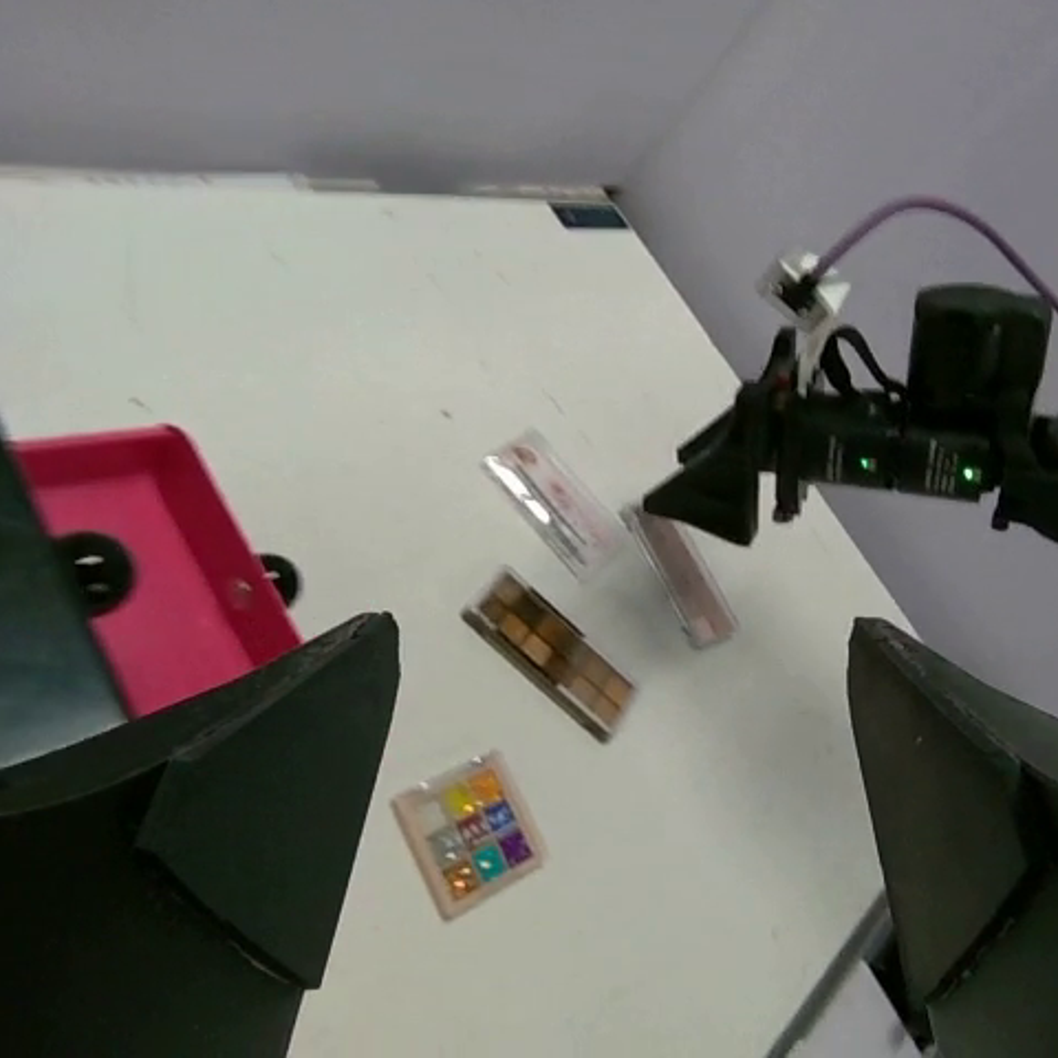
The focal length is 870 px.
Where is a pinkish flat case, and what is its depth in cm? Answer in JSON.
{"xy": [684, 574], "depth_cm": 71.4}
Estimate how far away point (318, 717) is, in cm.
11.5
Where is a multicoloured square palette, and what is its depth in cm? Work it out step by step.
Position in the image: (472, 832)
Opposite edges: (442, 774), (496, 890)
Apparent span = √((496 - 442)² + (890 - 774)²) = 128 px
Actual span ≈ 7.1 cm
Distance = focal length · actual span / apparent span = 870 · 7.1 / 128 = 48.3 cm
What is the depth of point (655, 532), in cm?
72.0
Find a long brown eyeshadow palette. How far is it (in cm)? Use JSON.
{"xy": [552, 649], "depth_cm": 58.8}
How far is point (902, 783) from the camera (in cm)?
11.4
